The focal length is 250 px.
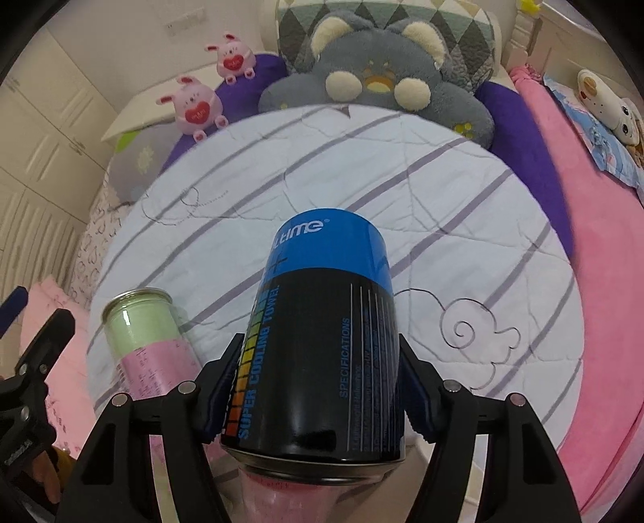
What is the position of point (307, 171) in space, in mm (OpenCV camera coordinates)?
(-9, -94, 210)

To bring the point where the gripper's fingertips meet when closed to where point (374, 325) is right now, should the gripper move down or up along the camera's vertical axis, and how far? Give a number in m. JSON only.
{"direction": "up", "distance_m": 0.019}

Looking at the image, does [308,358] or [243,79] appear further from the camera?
[243,79]

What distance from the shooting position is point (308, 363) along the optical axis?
0.242 ft

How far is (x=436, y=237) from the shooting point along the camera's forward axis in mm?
177

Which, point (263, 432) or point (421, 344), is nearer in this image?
point (263, 432)

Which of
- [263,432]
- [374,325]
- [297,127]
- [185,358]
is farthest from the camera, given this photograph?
[297,127]

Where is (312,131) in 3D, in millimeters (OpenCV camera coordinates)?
(-5, -148, 224)

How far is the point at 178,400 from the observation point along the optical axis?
0.062m

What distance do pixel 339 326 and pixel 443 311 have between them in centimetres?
11.7

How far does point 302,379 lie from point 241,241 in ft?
0.510

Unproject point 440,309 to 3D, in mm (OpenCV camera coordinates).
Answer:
(89, 25, 163)

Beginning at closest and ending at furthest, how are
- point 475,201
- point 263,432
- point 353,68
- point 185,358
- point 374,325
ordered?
point 263,432
point 374,325
point 185,358
point 475,201
point 353,68

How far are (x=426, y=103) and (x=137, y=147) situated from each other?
1.045 metres

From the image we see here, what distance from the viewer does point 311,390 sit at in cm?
6.8

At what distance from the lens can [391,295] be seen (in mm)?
107

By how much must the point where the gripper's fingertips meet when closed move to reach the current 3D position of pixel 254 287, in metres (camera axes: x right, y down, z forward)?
(-0.051, -0.028, 0.059)

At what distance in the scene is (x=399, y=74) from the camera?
17.38 inches

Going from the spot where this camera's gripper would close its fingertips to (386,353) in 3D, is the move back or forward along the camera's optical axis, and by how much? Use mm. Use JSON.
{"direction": "back", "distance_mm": 45}

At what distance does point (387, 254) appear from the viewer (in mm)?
180

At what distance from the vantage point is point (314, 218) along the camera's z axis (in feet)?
0.378

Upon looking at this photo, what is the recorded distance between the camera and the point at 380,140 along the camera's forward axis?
0.687 ft

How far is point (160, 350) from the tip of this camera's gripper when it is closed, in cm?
10.5

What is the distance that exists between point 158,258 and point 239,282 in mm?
101

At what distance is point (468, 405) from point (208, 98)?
61.0 centimetres

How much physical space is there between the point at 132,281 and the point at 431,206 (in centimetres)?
29.7

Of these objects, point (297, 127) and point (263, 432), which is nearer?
point (263, 432)
